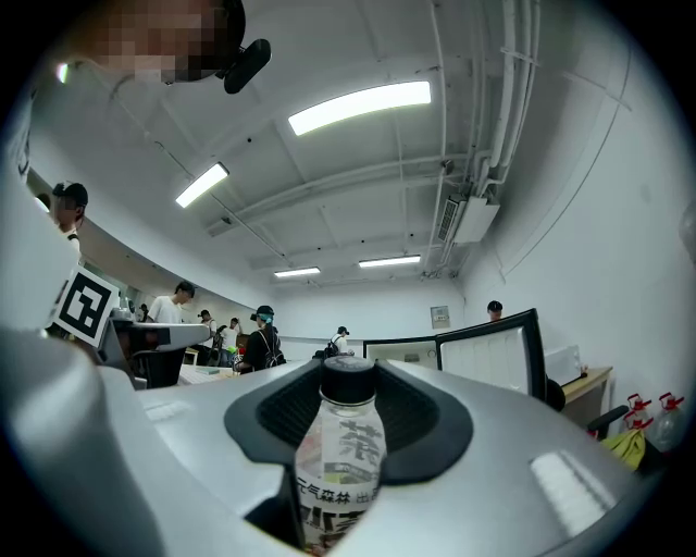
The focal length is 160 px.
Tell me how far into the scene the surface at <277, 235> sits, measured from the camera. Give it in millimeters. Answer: 3569 mm.
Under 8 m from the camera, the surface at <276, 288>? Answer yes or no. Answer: Yes.
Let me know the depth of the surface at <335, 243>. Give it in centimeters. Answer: 380.0 cm.
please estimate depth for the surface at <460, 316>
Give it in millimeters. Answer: 3839 mm.
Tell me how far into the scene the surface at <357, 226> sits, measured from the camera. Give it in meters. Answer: 3.300 m.
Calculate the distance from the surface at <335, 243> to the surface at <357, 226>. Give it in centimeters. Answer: 73.8 cm.
